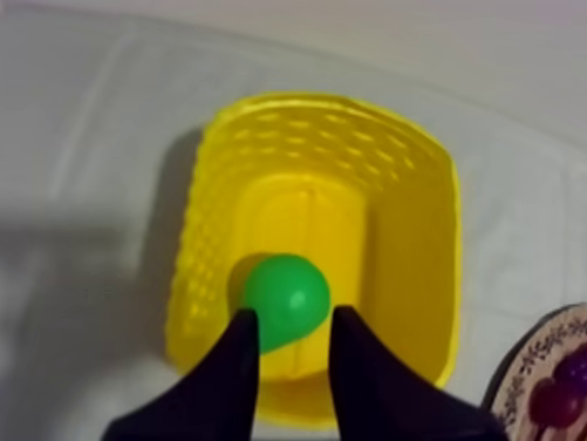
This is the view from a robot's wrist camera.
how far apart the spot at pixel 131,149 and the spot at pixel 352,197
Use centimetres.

21.6cm

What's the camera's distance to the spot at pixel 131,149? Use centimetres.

41.5cm

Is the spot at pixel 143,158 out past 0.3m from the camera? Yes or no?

yes

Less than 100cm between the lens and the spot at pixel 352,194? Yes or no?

yes

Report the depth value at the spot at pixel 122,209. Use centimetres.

39.6cm

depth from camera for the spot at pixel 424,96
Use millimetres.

491mm

